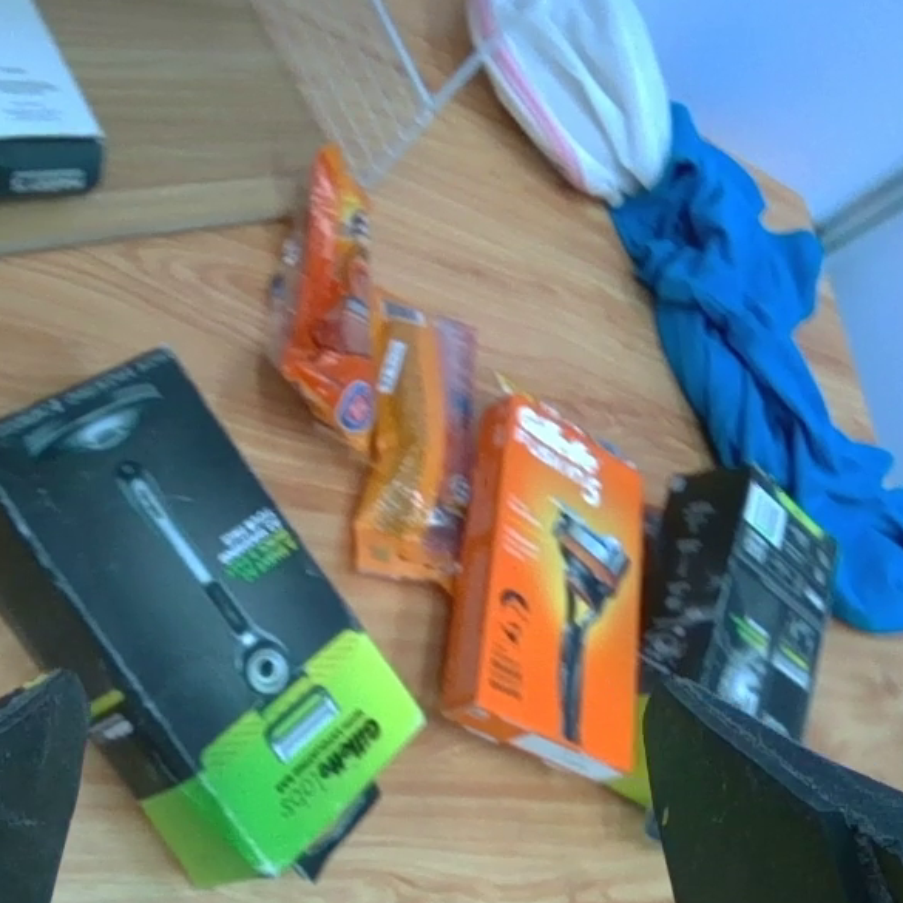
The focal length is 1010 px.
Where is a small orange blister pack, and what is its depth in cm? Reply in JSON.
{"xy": [324, 290], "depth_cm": 49.1}
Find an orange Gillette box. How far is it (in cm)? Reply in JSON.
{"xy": [550, 581], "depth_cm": 48.9}
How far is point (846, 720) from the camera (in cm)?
69.9
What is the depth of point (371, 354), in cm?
49.5
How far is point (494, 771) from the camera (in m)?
0.490
